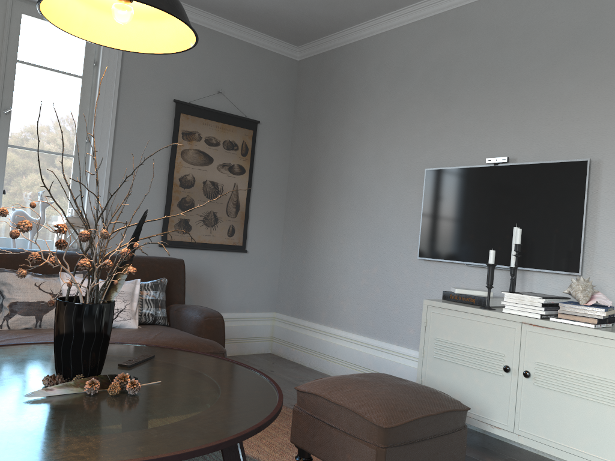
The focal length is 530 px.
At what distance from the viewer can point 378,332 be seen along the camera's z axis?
151 inches

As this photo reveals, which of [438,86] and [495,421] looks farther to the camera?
[438,86]

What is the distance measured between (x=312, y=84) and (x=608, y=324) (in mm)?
3148

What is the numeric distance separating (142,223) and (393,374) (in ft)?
7.79

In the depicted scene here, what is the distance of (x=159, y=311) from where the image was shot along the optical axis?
3231mm

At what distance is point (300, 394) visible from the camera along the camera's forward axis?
2254 millimetres

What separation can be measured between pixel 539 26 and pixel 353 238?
1.89 metres

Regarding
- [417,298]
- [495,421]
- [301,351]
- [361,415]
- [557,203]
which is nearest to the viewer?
[361,415]

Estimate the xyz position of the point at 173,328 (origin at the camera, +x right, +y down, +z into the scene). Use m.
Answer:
(-0.83, 0.62, 3.29)

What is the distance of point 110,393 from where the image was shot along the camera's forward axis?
5.32 feet

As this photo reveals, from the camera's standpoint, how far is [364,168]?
409 centimetres

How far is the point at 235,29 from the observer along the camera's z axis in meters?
4.39

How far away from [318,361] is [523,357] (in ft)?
6.79

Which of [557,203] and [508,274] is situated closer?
[557,203]

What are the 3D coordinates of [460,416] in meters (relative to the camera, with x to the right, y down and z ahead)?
(0.63, 0.77, 2.17)

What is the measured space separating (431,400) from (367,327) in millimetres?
1784

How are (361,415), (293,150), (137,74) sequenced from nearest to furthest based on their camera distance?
(361,415) → (137,74) → (293,150)

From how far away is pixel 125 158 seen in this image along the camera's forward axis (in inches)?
153

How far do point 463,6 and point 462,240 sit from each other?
1.55 metres

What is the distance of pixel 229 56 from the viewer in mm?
4413

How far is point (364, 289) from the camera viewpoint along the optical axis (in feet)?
13.0

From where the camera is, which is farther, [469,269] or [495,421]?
[469,269]

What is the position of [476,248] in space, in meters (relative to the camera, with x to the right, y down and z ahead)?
(1.02, 0.13, 3.22)
